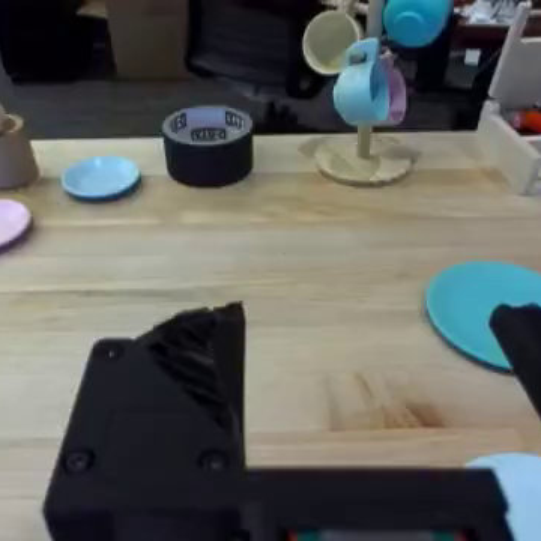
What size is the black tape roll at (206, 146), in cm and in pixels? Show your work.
Physical size ≈ 9.0 cm
Edges: (164, 146), (253, 146)
Size in pixels = 253 − 164 = 89 px
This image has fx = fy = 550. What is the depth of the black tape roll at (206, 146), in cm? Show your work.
Distance = focal length × physical size ÷ size in pixels = 550 × 9.0 ÷ 89 = 55.6 cm
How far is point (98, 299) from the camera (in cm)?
43.7
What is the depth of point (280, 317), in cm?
41.7
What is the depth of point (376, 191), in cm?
55.1
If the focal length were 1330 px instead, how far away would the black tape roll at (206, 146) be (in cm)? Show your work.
Distance = focal length × physical size ÷ size in pixels = 1330 × 9.0 ÷ 89 = 134.5 cm
